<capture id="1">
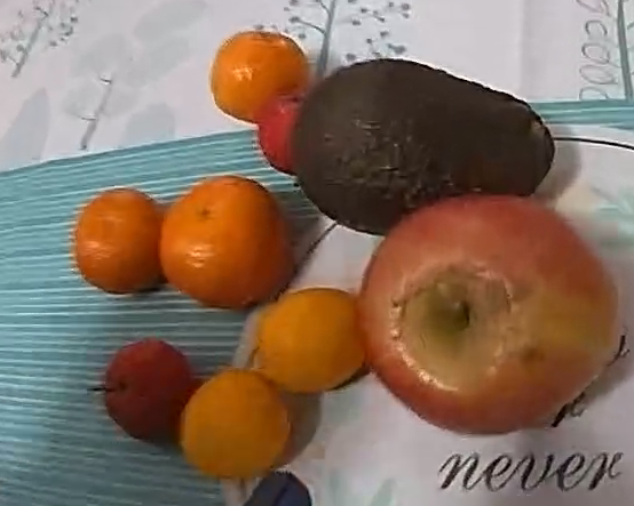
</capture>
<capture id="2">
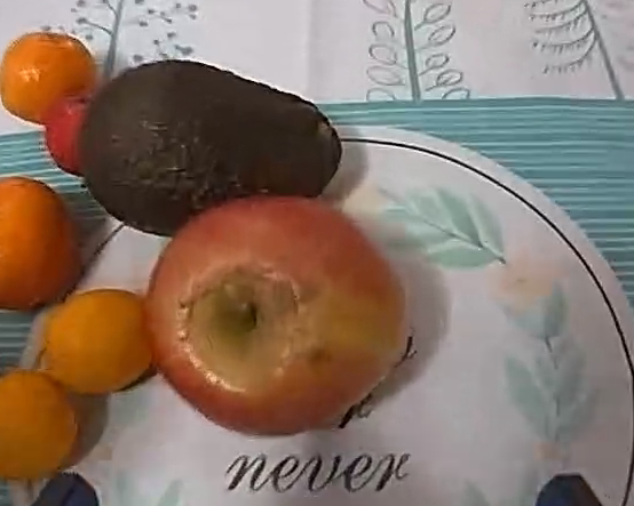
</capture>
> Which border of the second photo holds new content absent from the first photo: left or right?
Right.
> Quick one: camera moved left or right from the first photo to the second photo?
Right.
